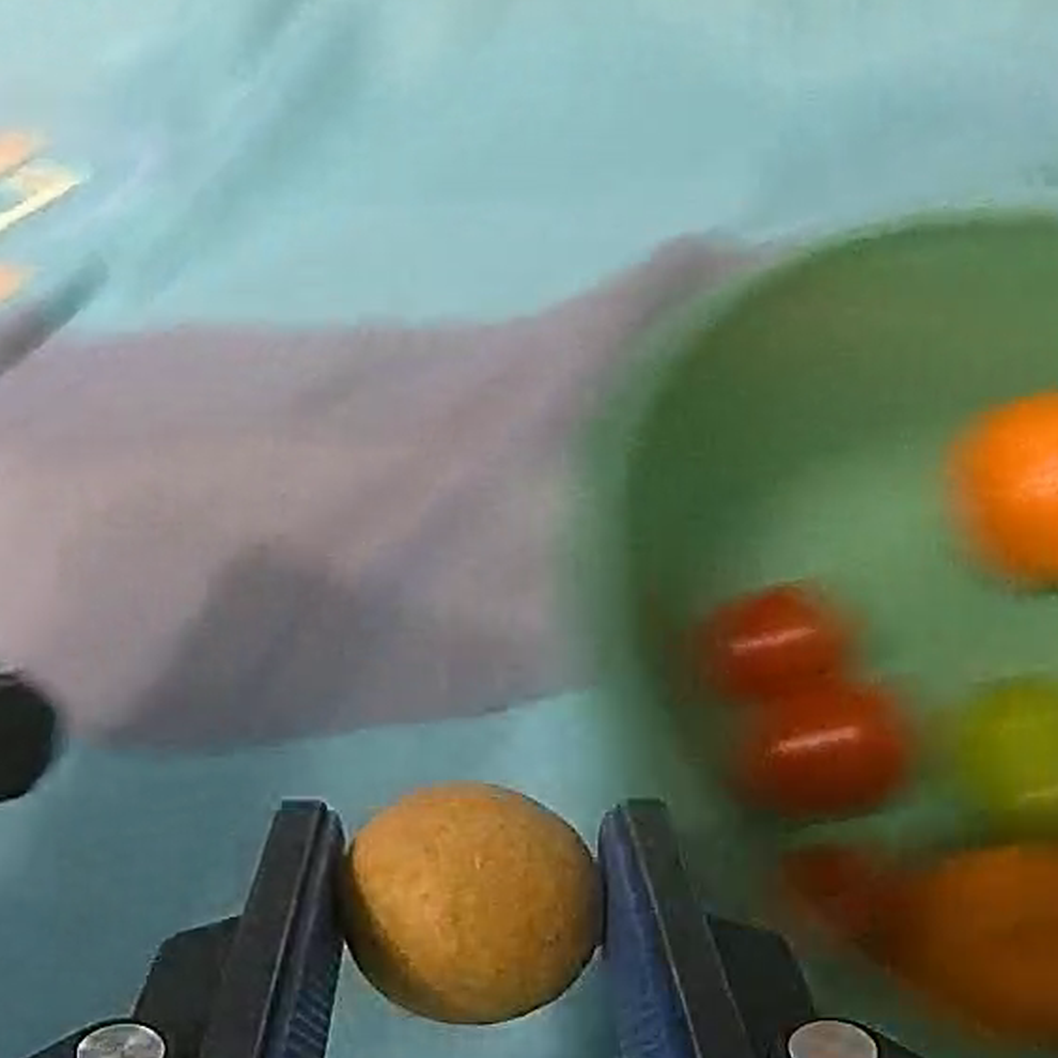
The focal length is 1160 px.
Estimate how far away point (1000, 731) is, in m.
0.20
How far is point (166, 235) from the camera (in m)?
0.41
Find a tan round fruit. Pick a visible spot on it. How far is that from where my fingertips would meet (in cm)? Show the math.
Where the fingertips would meet: at (482, 854), depth: about 12.9 cm
Tan round fruit: at (470, 901), depth: about 10.7 cm
Ahead = object depth - fingertip depth = 10.7 - 12.9 = -2.2 cm
Right of the fingertips: about -0.1 cm
Down from the fingertips: about -0.1 cm
Distance = sqrt(ahead^2 + right^2 + down^2) = sqrt((-2.2)^2 + (-0.1)^2 + (-0.1)^2) = 2.2 cm
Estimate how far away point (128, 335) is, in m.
0.37
